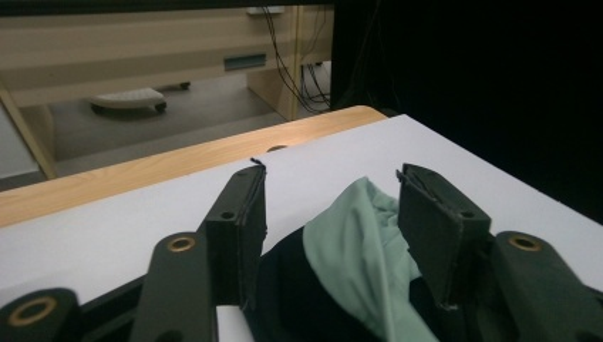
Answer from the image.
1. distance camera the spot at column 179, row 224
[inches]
12.9in from the camera.
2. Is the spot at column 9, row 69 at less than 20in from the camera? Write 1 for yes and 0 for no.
0
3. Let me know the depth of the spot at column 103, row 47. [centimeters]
113.8cm, roughly.
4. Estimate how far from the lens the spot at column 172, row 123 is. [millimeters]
Depth: 1685mm.
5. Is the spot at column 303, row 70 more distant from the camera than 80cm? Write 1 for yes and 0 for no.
1
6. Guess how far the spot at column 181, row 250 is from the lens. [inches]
The depth is 2.5in.
